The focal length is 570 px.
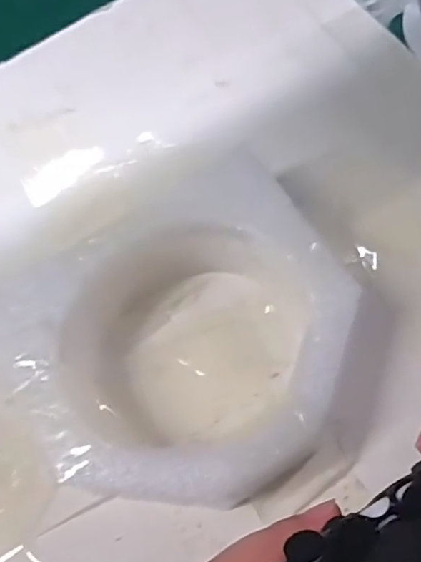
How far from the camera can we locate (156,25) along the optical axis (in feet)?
1.280

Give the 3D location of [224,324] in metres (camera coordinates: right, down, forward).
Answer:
(0.009, 0.023, 0.285)

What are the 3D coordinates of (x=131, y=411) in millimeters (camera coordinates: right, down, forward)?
(-35, 63, 271)

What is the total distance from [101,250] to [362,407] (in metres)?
0.139

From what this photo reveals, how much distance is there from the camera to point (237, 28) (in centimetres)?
37.8

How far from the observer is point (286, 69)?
356 millimetres

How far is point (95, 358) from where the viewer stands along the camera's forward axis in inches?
10.66

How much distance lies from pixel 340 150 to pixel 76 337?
6.97 inches

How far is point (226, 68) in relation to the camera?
0.367 meters

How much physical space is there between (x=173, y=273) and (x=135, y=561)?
0.429 ft

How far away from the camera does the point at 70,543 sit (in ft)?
0.819

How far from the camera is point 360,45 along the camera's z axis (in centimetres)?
35.5

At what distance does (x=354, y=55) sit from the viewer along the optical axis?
35.2 centimetres

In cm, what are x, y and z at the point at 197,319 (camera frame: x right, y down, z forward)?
(-0.5, 2.1, 28.9)

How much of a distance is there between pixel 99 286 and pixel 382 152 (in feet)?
0.566

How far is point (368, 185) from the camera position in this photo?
0.311 m
